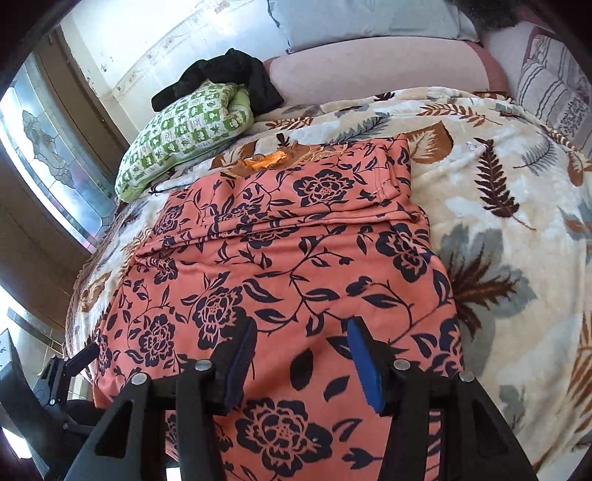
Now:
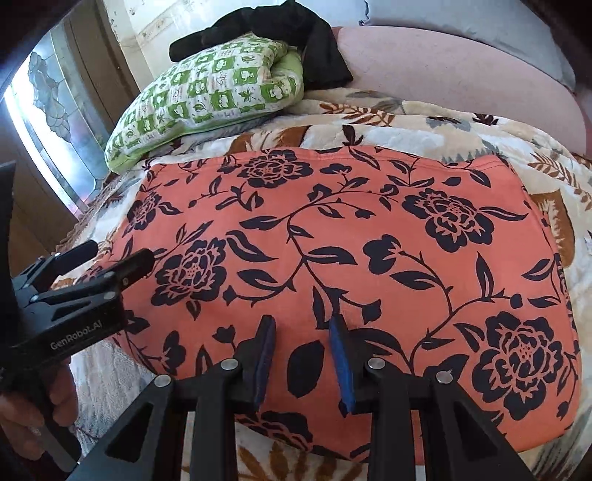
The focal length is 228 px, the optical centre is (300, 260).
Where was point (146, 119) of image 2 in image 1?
[147, 157]
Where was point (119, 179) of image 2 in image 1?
[129, 207]
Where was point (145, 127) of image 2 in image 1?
[147, 163]
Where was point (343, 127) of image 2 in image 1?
[277, 134]
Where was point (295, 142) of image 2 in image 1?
[250, 152]
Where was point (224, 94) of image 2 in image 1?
[200, 131]
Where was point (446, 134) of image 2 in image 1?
[345, 118]
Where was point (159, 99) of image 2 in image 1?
[155, 141]
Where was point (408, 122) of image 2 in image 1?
[322, 119]
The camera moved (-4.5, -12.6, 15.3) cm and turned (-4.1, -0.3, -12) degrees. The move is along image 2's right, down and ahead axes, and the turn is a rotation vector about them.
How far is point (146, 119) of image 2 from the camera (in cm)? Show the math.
Match in image 1: (147, 157)
Lens distortion: too large to triangulate
Depth by eye ≈ 31.9 cm
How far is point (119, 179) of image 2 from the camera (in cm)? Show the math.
Match in image 1: (129, 207)
Lens distortion: too large to triangulate
Depth by eye ≈ 43.8 cm
